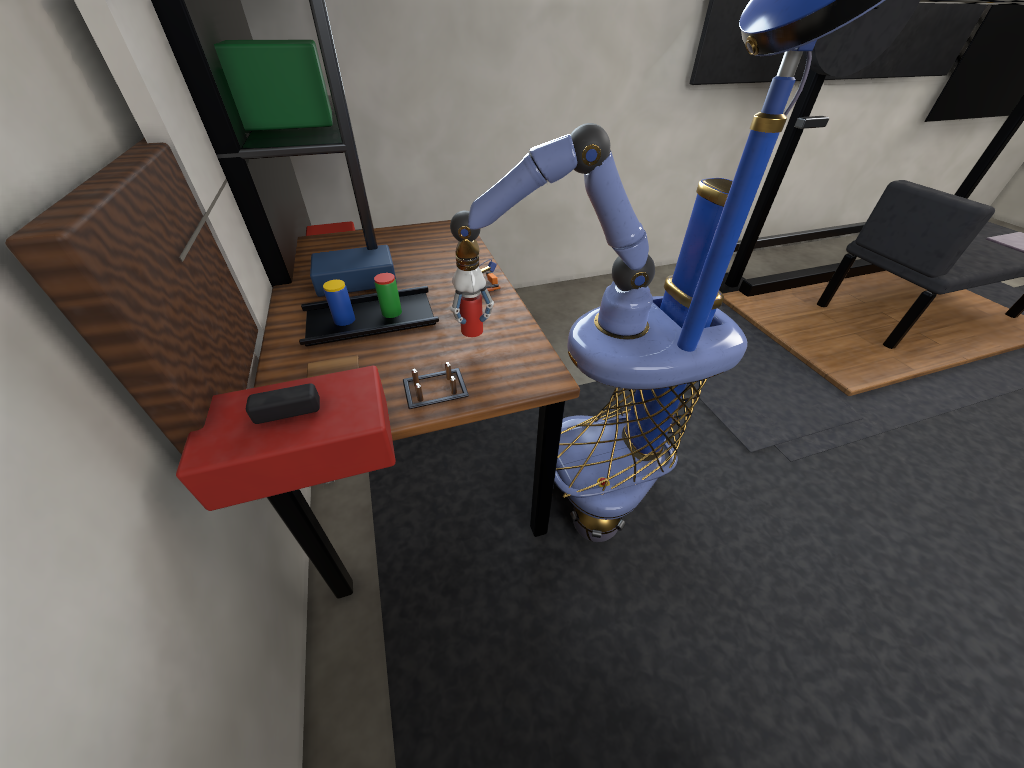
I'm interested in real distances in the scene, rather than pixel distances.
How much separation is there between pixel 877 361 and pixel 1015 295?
1.832 meters

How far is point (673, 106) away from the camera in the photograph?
2657 mm

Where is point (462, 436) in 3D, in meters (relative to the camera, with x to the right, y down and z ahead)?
(-0.246, 0.261, 2.063)

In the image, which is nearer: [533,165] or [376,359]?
[533,165]

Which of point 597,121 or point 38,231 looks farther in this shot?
point 597,121

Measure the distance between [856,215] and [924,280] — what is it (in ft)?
6.510

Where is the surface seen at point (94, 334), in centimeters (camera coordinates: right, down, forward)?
(-66.8, -7.9, 66.3)

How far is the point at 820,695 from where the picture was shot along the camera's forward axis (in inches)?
51.08

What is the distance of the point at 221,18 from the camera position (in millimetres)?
1345

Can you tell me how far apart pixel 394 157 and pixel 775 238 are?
9.116 feet

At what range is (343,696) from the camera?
1287 millimetres

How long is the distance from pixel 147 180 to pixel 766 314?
10.449 feet

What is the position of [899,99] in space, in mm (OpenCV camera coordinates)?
(2953, -2168, 3161)

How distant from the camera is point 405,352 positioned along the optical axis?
1.241 meters

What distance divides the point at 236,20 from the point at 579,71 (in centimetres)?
168.4

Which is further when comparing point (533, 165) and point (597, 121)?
point (597, 121)

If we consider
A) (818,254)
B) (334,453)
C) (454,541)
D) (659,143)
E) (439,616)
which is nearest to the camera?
(334,453)

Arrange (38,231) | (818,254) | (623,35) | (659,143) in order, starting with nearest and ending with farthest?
(38,231), (623,35), (659,143), (818,254)

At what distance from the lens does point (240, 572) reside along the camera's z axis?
1.055 m

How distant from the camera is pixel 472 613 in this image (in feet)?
4.797

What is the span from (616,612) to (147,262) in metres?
1.629

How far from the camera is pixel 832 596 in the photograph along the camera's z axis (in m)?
1.517

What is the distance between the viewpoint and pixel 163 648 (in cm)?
72.7
